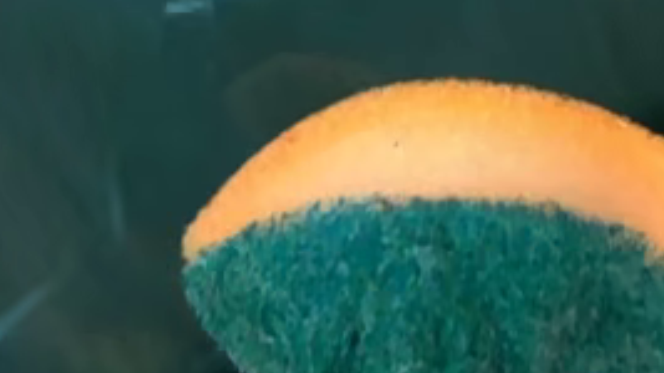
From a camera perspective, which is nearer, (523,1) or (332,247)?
(332,247)

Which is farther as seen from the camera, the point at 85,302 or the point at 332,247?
the point at 85,302

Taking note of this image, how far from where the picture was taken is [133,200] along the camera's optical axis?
0.19m

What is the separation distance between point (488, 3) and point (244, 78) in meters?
0.06

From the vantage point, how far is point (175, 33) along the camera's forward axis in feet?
0.60

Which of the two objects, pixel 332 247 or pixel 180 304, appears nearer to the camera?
pixel 332 247

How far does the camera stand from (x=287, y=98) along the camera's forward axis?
187mm

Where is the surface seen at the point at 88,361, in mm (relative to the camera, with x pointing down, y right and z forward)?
(39, -54, 193)

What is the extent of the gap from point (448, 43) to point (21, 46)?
0.306ft

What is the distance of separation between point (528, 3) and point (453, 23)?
0.02 meters

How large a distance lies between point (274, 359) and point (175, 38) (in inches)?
4.56

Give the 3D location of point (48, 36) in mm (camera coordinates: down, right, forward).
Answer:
(-32, -59, 179)

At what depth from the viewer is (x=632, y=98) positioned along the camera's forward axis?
0.20 metres

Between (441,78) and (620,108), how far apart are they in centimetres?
4.7

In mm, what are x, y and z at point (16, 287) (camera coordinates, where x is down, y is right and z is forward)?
(22, -68, 188)

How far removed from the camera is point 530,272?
70 millimetres

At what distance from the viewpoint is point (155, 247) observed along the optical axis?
7.49 inches

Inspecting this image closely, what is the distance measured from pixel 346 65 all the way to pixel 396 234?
12.1 centimetres

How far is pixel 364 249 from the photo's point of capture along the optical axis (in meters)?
0.07

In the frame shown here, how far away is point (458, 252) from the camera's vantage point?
2.75 inches

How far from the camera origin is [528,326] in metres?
0.07
